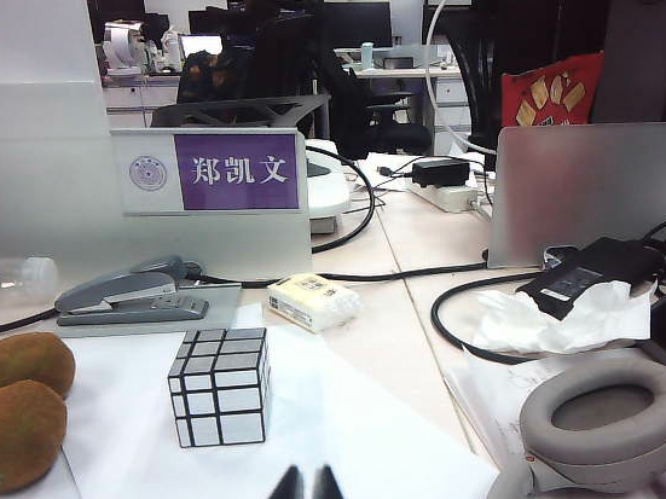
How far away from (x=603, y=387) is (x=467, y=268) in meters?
0.301

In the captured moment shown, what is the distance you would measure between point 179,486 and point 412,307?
0.288 metres

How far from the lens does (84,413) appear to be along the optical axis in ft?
1.355

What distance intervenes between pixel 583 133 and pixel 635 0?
0.177 meters

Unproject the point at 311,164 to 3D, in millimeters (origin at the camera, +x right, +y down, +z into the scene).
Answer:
(-34, -134, 877)

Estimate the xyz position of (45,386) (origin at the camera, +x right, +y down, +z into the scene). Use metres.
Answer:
(-0.188, 0.089, 0.369)

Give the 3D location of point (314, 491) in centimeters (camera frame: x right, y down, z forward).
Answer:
(-1.1, 14.6, 33.2)

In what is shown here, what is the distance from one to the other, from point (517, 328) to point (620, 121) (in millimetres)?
364

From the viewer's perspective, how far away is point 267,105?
2.611 feet

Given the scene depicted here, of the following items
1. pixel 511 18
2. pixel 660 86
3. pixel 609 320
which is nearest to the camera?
pixel 609 320

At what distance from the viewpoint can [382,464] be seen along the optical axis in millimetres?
349

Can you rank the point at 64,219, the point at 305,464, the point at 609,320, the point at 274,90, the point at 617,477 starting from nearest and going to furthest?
1. the point at 617,477
2. the point at 305,464
3. the point at 609,320
4. the point at 64,219
5. the point at 274,90

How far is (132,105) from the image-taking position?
362.6 centimetres

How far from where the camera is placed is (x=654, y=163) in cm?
59.6

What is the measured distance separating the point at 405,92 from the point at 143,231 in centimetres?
339.0

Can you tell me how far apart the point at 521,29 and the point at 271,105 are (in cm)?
35.8

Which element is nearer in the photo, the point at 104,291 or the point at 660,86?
the point at 104,291

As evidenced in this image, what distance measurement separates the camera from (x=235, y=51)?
3.018 metres

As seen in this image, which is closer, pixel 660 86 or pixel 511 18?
pixel 660 86

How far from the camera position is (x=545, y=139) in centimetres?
58.2

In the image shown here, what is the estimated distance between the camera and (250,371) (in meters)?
0.354

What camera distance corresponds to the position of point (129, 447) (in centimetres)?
37.6
